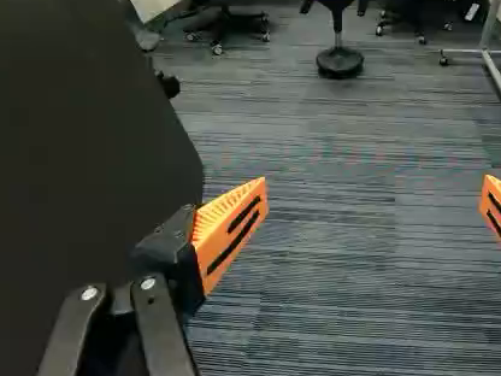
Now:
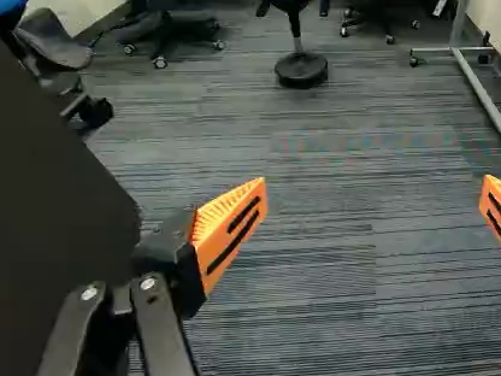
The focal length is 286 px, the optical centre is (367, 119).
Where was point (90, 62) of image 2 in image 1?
[158, 45]
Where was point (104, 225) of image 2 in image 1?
[180, 172]
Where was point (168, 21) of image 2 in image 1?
[226, 14]
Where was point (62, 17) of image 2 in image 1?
[136, 5]
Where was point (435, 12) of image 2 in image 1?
[467, 16]
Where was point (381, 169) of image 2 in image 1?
[406, 153]
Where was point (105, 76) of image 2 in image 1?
[172, 58]
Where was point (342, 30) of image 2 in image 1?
[378, 29]
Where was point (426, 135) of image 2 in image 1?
[450, 127]
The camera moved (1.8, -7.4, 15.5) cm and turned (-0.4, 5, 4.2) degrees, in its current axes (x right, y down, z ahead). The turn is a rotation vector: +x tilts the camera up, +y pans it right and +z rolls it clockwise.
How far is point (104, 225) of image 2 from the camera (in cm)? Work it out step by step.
Match in image 1: (180, 172)
Lens distortion: too large to triangulate
Depth by eye ≈ 82.3 cm
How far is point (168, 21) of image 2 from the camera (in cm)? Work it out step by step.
Match in image 1: (226, 14)
Lens distortion: small
Without the rotation = (226, 14) rotated by (0.4, -5, -4.2) degrees = (185, 19)
Disparity in x = 185 - 168 = 17 px
Pixels from centre = 185 - 367 = -182 px
Depth = (focal length · move right - pixels from centre · move ahead) / disparity = (286 · 1.8 - (-182) · 15.5) / 17 = (514.8 - (-2821)) / 17 = 3335.8 / 17 = 196.2 cm
